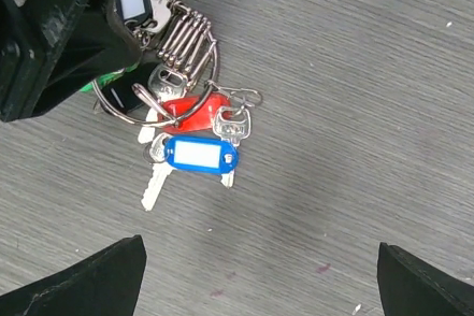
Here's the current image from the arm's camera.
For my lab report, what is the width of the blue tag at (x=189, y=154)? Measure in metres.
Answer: About 0.022 m.
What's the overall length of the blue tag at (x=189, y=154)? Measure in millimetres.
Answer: About 48 mm.
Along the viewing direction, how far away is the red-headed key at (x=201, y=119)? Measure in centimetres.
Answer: About 27.4 cm.
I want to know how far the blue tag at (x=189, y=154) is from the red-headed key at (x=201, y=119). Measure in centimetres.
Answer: About 2.4 cm.
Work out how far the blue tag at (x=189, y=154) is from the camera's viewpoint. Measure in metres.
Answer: About 0.273 m.
